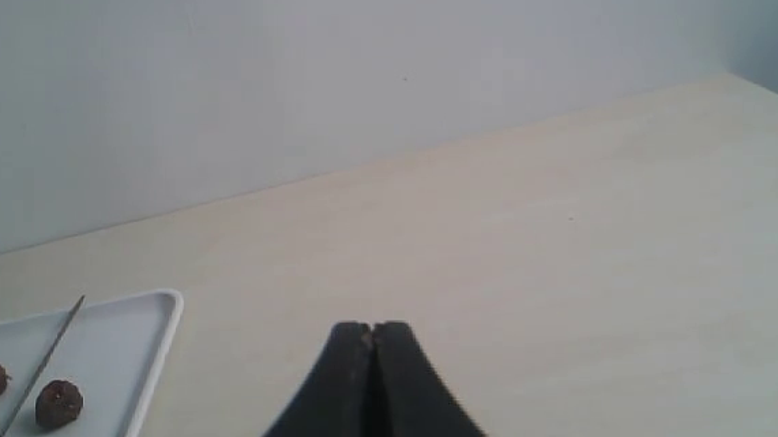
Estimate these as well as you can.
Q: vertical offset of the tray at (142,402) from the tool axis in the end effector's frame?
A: Go 205 millimetres down.
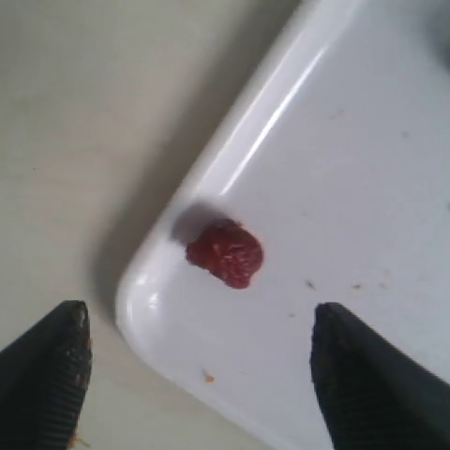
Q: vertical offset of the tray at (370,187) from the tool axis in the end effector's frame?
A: Go 14 millimetres up.
